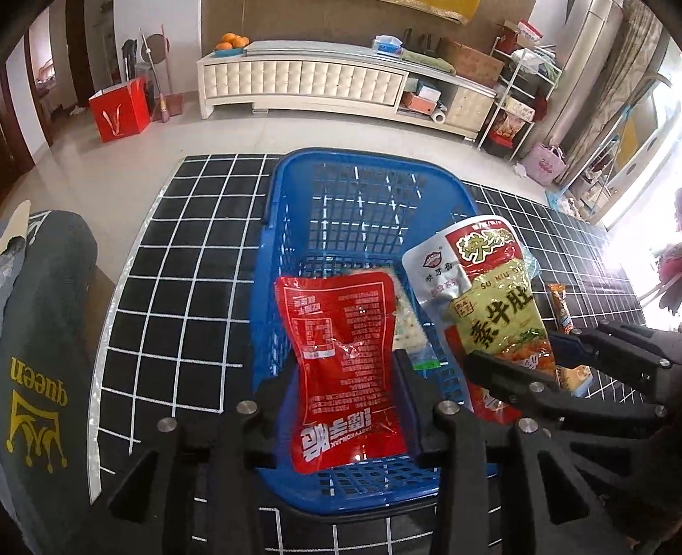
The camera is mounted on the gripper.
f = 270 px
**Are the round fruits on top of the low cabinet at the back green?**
No, the round fruits on the cabinet are orange.

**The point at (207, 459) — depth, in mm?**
61 mm

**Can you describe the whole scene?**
A blue plastic basket sits on a black surface with white grid lines, with a red packet and other food packets in or above it and black grippers reaching in from the near side. Behind it is a room with a pale floor, a long low cream cabinet and a cluttered white shelf. A red bag stands on the floor at the left, and there is a bright window area at the right.

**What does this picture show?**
Black grippers are handling food packets at a blue plastic basket on a black surface with a white grid.

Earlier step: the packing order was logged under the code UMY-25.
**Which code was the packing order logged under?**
UMY-25

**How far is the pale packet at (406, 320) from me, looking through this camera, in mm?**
259 mm

